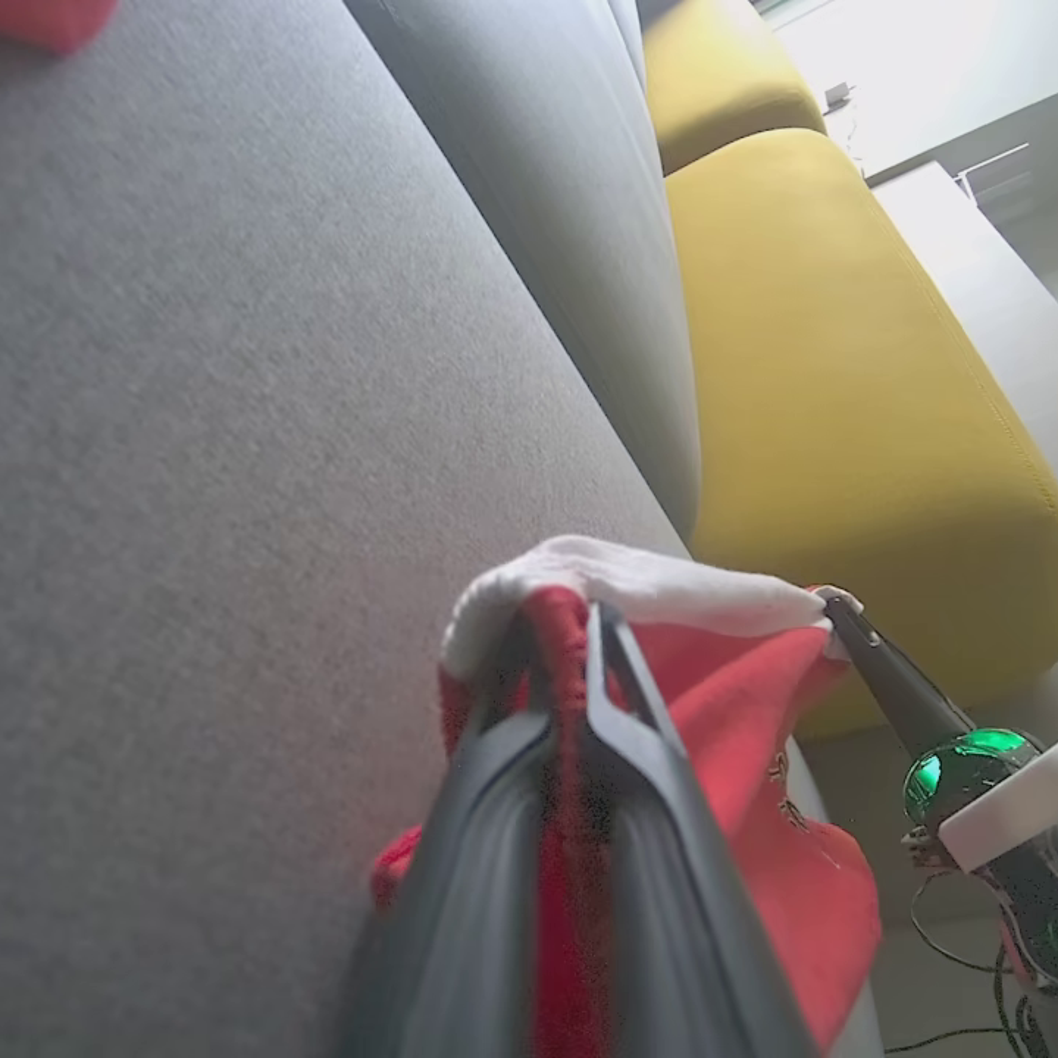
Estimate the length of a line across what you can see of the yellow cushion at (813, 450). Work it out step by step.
True span ≈ 35.4 cm
Edges: (696, 524), (974, 351)
Span in pixels = √((974 − 696)² + (524 − 351)²) = 327 px
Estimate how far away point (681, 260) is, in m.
1.084
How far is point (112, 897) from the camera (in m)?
0.092
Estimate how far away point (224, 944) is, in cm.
10.3
